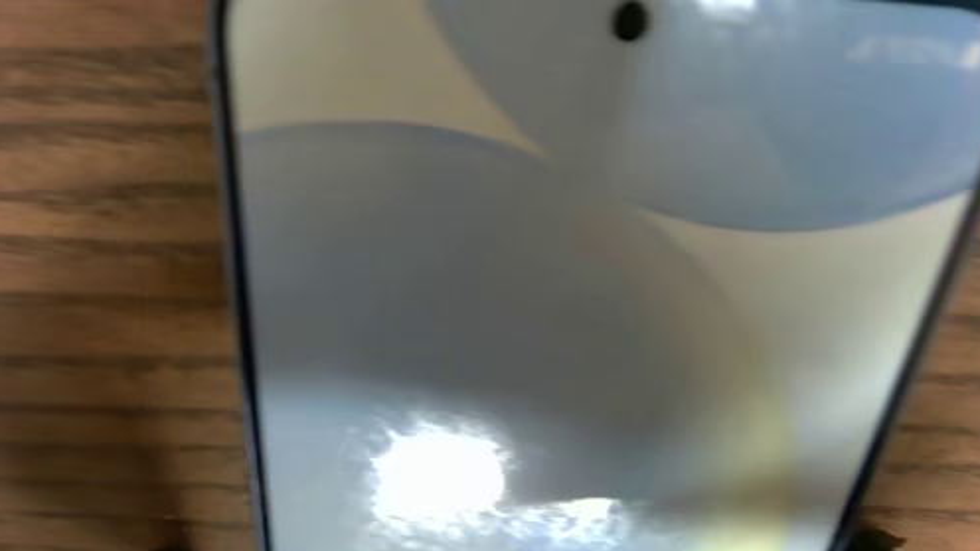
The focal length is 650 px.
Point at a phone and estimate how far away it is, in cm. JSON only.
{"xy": [603, 214], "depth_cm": 7.0}
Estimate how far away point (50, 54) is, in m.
0.065
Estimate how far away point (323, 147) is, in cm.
6.7
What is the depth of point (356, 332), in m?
0.077
